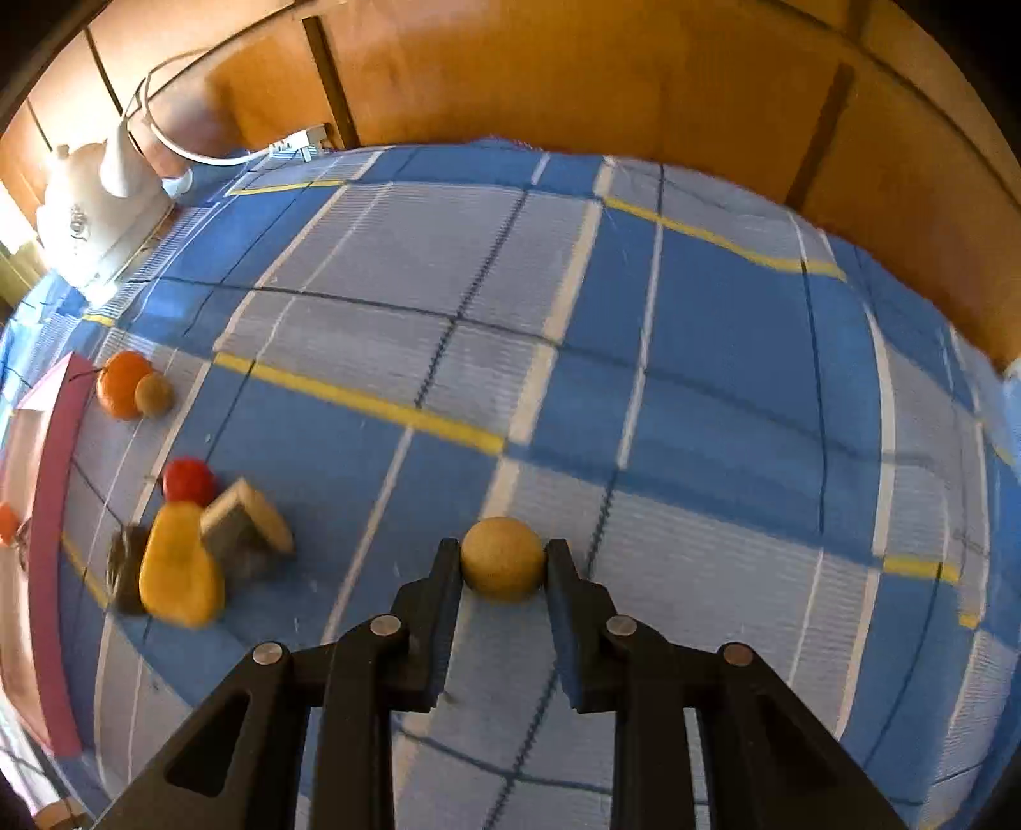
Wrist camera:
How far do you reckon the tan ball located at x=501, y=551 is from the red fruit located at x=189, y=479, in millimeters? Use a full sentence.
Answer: From the tan ball located at x=501, y=551 to the red fruit located at x=189, y=479 it is 132 millimeters.
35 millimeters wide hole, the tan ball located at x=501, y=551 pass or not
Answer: yes
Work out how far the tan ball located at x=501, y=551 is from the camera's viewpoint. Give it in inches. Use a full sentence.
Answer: The tan ball located at x=501, y=551 has a depth from the camera of 4.2 inches.
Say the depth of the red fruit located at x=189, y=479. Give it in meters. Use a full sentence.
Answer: The red fruit located at x=189, y=479 is at a depth of 0.125 meters.
